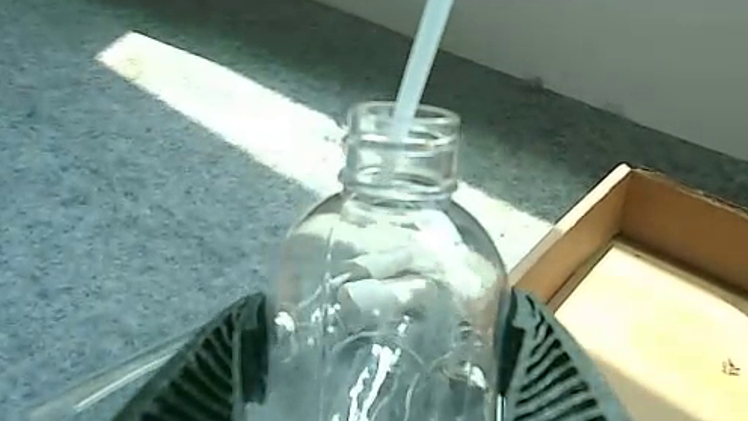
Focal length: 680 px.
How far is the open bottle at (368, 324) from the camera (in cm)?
11.8
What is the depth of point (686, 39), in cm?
43.5
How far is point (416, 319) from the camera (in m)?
0.114
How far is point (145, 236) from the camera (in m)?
0.323
